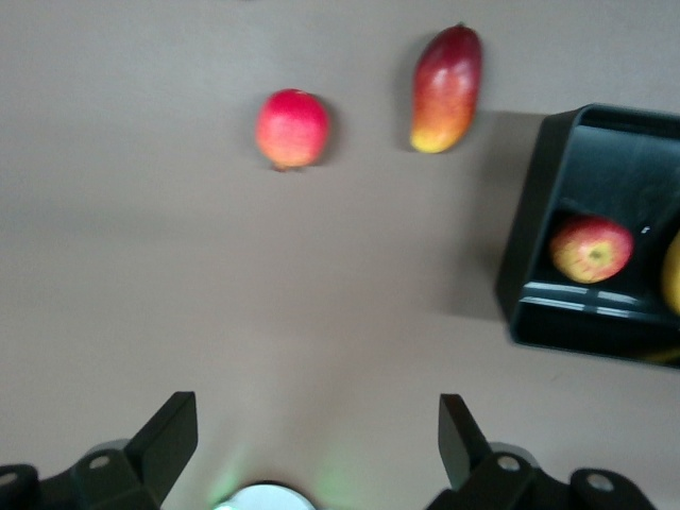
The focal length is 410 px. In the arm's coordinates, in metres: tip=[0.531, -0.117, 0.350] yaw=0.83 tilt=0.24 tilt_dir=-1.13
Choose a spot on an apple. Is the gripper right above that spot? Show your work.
Apple: pixel (592, 250)
Where the gripper would land: (361, 220)
Error right in the picture ~ 0.246 m
Error up in the picture ~ -0.017 m
Picture right, in the arm's axes = (cos(yaw), sin(yaw)) = (cos(0.83), sin(0.83)) = (0.675, 0.738)
Picture up, in the arm's axes = (-sin(yaw), cos(yaw)) = (-0.738, 0.675)
Move = error right * picture right + error up * picture up = 0.246 * (0.675, 0.738) + (-0.017) * (-0.738, 0.675) = (0.179, 0.170) m
Target = tip + move = (0.531, -0.117) + (0.179, 0.170) = (0.710, 0.053) m
Distance to move = sqrt(0.179**2 + 0.170**2) = 0.247 m
Lined up (within 0.02 m)? 0.247 >= 0.02, so no
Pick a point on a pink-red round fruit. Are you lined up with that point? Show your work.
Pink-red round fruit: pixel (292, 129)
Where the gripper would land: (361, 220)
Error right in the picture ~ -0.062 m
Error up in the picture ~ 0.110 m
Picture right, in the arm's axes = (cos(yaw), sin(yaw)) = (cos(0.83), sin(0.83)) = (0.675, 0.738)
Picture up, in the arm's axes = (-sin(yaw), cos(yaw)) = (-0.738, 0.675)
Move = error right * picture right + error up * picture up = -0.062 * (0.675, 0.738) + 0.110 * (-0.738, 0.675) = (-0.123, 0.028) m
Target = tip + move = (0.531, -0.117) + (-0.123, 0.028) = (0.408, -0.089) m
Distance to move = sqrt((-0.123)**2 + 0.028**2) = 0.126 m
Lined up (within 0.02 m)? 0.126 >= 0.02, so no
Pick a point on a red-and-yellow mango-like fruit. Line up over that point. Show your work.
Red-and-yellow mango-like fruit: pixel (446, 88)
Where the gripper would land: (361, 220)
Error right in the picture ~ 0.086 m
Error up in the picture ~ 0.144 m
Picture right, in the arm's axes = (cos(yaw), sin(yaw)) = (cos(0.83), sin(0.83)) = (0.675, 0.738)
Picture up, in the arm's axes = (-sin(yaw), cos(yaw)) = (-0.738, 0.675)
Move = error right * picture right + error up * picture up = 0.086 * (0.675, 0.738) + 0.144 * (-0.738, 0.675) = (-0.048, 0.161) m
Target = tip + move = (0.531, -0.117) + (-0.048, 0.161) = (0.483, 0.044) m
Distance to move = sqrt((-0.048)**2 + 0.161**2) = 0.168 m
Lined up before moving (within 0.02 m)? 0.168 >= 0.02, so no
